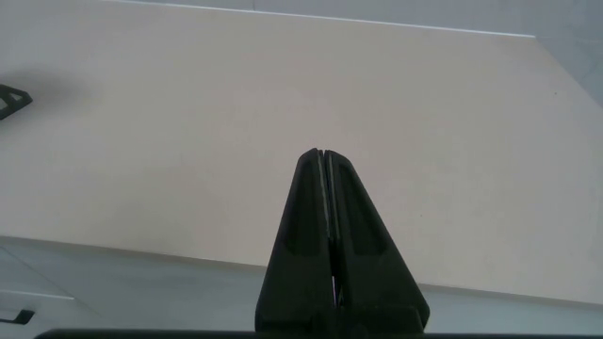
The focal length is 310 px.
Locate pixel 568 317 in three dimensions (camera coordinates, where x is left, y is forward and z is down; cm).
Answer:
(-26.6, 30.6, 14.9)

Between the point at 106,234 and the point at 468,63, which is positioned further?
the point at 468,63

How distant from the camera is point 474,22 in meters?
0.678

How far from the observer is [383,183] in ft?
1.244

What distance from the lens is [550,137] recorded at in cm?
44.5

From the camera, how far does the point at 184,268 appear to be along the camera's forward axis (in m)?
0.327

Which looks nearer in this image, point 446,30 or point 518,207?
point 518,207

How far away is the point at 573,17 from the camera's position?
0.646 m

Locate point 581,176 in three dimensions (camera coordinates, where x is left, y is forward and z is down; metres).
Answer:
(-0.364, 0.398, 0.011)

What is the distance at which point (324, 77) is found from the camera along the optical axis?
544 mm

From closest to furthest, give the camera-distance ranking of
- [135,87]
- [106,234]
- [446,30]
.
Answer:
[106,234], [135,87], [446,30]

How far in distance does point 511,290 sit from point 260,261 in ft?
0.808

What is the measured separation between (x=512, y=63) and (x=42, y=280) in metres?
0.835

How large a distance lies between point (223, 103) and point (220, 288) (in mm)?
272

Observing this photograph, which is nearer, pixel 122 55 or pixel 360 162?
pixel 360 162

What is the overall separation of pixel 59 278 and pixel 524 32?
964 mm

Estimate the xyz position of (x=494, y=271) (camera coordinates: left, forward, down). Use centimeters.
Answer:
(-19.4, 30.7, 10.3)

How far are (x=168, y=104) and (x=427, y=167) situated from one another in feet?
1.258

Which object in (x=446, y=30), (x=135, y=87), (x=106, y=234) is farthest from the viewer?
(x=446, y=30)

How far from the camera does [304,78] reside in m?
0.542

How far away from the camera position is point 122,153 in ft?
1.313

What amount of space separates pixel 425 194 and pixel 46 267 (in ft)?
1.542

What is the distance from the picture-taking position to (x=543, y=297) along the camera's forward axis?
0.294 m
